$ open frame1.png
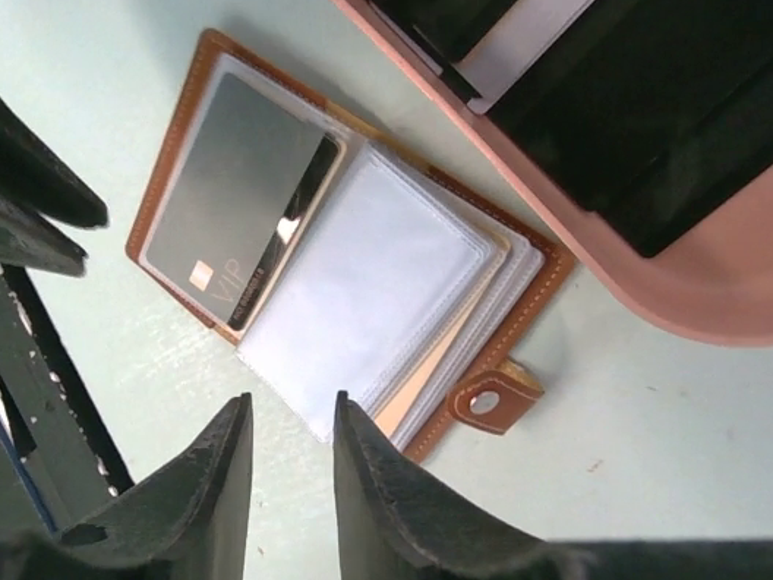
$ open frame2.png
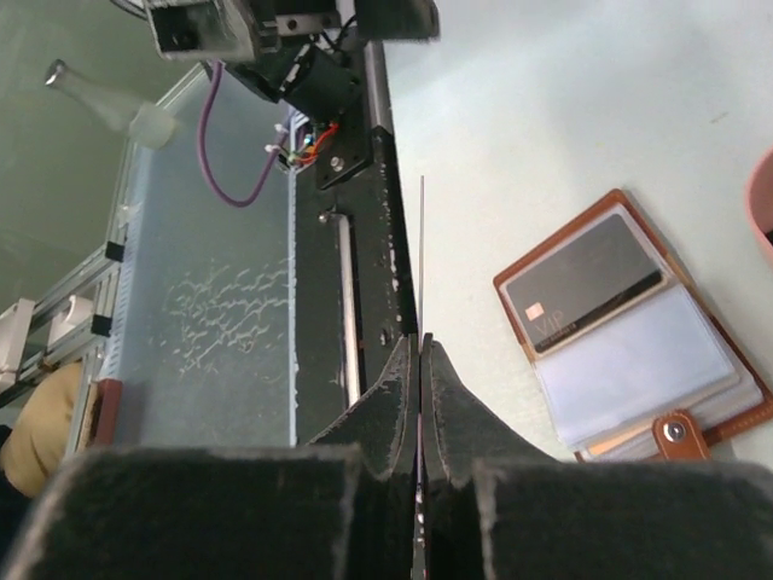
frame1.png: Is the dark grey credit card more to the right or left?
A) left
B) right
A
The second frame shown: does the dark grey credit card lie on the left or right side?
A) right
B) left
A
